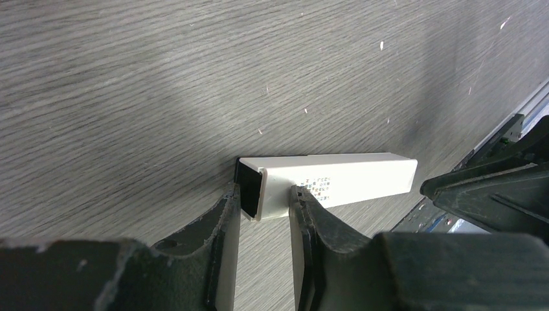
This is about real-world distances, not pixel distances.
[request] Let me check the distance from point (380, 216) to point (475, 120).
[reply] About 8.0 inches.
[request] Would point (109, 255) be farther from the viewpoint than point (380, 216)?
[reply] No.
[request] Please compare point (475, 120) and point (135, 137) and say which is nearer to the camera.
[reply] Point (135, 137).
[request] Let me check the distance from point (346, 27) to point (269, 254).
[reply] About 6.1 inches.
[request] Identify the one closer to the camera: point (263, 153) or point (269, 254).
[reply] Point (263, 153).
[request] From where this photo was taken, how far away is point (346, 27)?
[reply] About 6.8 inches.
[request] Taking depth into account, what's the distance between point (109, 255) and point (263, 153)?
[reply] About 5.2 inches.
